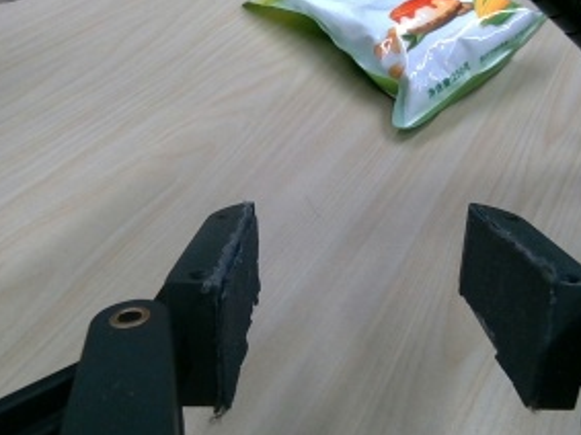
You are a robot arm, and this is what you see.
1. What's the straight distance from the point at column 220, row 81 over to the point at column 183, row 360, in centimeters? No need to be exact. Leave out the unit.
25
2. distance camera the point at column 11, row 247
I need it in centimeters. No need to be exact. Leave out the unit.
22
3. Tell me which of the point at column 362, row 228 and the point at column 183, row 360 is more distant from the lens.
point at column 362, row 228
4. Please give distance of the point at column 228, row 144 from the point at column 11, row 247. I need it in centimeters. No need to be exact. Leave out the unit.
12
5. Depth to the point at column 243, row 5, please. I need it in centimeters. No need to be exact. Leave out the unit.
37
6. Depth of the point at column 220, row 81 from the viewer, in centimeters? No need to be exact. Leave out the unit.
30
7. quick q: the point at column 228, row 144 under 49cm from the cam?
Yes
8. Estimate how far the point at column 138, row 220 lies from the point at column 243, row 5 in the physical scene. I need it in centimeters. No need to be exact. Leave out the unit.
23
